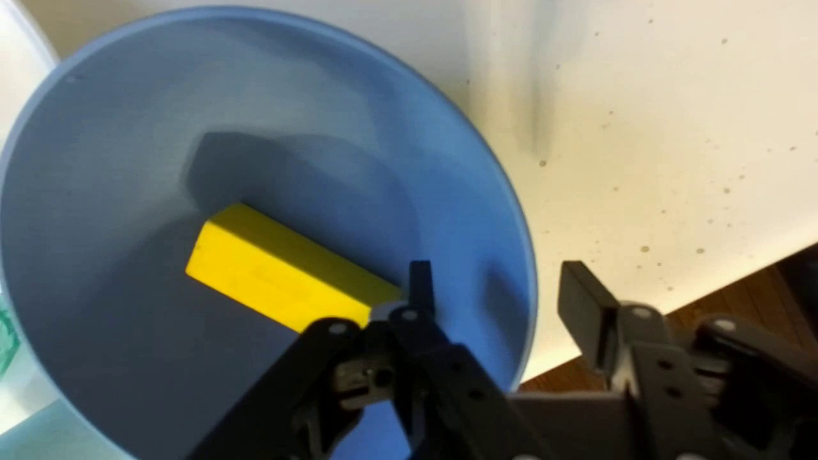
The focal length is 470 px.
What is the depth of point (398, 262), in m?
0.215
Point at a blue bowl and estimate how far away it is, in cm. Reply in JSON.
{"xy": [141, 211], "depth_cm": 19.0}
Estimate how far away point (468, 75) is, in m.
0.189
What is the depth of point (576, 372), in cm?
122.0
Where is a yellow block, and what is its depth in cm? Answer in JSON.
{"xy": [268, 268], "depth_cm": 19.5}
